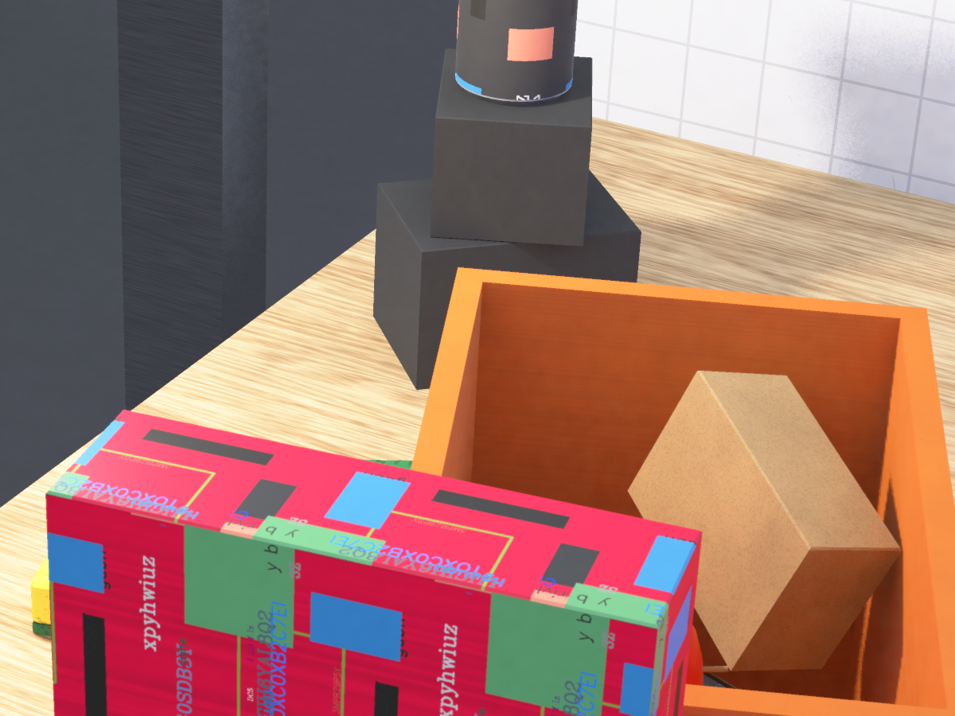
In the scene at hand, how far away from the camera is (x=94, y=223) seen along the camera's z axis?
3.054m

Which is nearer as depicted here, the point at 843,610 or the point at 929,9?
the point at 843,610

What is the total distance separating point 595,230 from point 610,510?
1.115ft

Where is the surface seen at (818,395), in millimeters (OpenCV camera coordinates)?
(146, 16, 1062)

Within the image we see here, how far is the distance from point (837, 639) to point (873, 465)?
0.115 metres

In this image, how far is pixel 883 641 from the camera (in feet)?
3.267

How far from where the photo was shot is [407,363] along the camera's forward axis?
4.687 feet

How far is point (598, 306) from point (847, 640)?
0.201 meters

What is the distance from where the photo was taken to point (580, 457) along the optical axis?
42.81 inches

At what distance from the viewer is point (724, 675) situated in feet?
3.722

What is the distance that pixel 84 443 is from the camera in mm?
2589

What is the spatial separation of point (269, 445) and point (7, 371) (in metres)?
2.012

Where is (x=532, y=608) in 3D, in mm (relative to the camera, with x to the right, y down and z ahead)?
(15, 70, 690)

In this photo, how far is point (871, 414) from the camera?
106.4 cm

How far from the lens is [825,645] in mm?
984

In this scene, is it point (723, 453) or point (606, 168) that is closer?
point (723, 453)

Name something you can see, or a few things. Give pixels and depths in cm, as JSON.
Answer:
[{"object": "box", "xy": [512, 164], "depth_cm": 136.5}]

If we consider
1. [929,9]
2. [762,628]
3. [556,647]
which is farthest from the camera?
[929,9]
